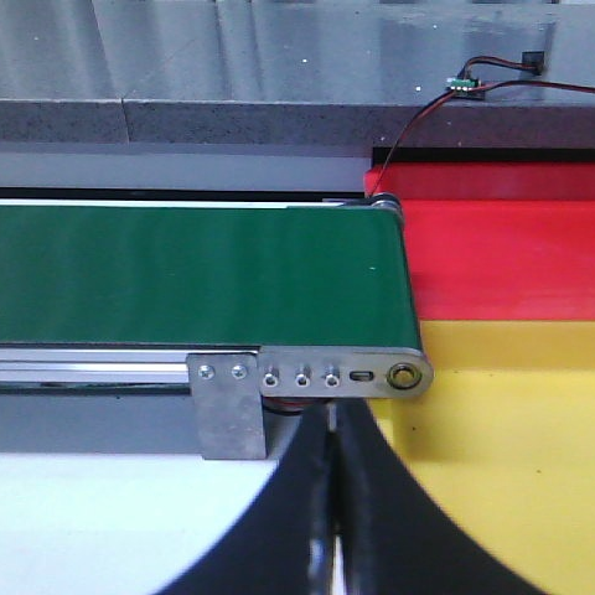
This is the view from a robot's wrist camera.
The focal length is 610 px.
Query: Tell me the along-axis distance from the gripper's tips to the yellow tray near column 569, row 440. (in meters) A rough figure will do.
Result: 0.18 meters.
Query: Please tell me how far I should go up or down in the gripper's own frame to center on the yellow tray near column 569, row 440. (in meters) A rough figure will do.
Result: Down 0.12 meters.
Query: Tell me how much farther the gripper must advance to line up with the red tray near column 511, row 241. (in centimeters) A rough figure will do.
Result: 40 centimeters.
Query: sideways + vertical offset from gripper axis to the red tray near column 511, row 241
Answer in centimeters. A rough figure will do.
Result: Right 15 centimeters and down 8 centimeters.
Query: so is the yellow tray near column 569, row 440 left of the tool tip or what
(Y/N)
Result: N.
